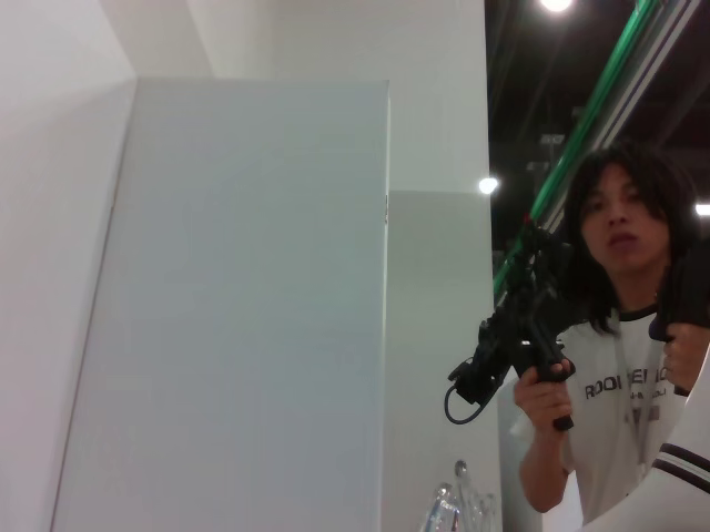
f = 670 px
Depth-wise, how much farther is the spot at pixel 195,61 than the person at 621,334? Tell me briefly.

I'd say 33.6 cm.

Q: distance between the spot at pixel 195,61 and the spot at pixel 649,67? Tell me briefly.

About 203.8 cm, straight-line.

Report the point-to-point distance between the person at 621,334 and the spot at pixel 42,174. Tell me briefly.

Approximately 89.9 cm.

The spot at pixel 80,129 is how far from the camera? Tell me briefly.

Roughly 86.1 cm.

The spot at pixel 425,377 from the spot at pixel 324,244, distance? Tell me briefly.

The distance is about 107.7 cm.

